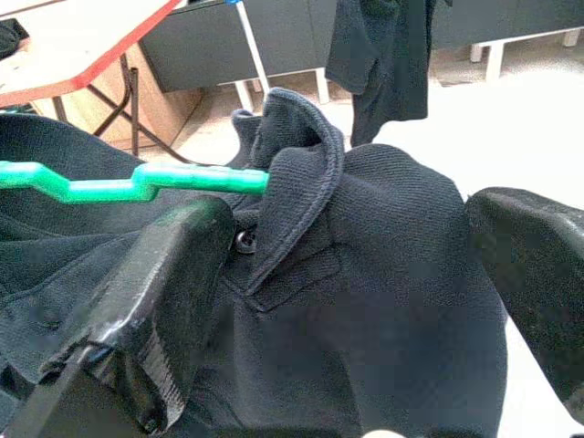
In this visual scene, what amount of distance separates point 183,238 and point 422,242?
0.205 ft

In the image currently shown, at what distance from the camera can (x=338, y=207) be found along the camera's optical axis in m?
0.09

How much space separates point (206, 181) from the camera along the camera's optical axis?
0.306ft

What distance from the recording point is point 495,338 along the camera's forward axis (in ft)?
0.35

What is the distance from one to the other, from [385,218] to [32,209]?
12.0cm

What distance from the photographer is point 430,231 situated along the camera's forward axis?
99 millimetres

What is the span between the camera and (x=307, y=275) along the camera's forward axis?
9.8 cm

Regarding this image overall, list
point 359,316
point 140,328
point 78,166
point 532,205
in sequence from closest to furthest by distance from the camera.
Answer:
1. point 140,328
2. point 532,205
3. point 359,316
4. point 78,166

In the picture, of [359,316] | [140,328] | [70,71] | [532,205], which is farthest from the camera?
[70,71]

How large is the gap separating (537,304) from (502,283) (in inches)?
0.50

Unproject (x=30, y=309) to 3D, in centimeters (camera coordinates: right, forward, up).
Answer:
(-7.8, 10.9, -2.8)

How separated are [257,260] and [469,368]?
71 mm

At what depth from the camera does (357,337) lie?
104mm

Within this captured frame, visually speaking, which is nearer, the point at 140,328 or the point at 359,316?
the point at 140,328

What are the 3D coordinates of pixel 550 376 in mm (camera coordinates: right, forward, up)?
(51, 73, -32)

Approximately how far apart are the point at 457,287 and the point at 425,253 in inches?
0.58

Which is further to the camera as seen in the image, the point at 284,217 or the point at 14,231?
the point at 14,231

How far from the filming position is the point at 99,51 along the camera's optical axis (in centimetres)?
61.6

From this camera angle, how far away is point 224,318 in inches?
4.04

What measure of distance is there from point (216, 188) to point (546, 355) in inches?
3.20

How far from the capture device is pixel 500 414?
0.11 m

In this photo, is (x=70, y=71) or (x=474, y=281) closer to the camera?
(x=474, y=281)

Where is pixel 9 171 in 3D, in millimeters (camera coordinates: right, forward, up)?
(-72, 93, 11)
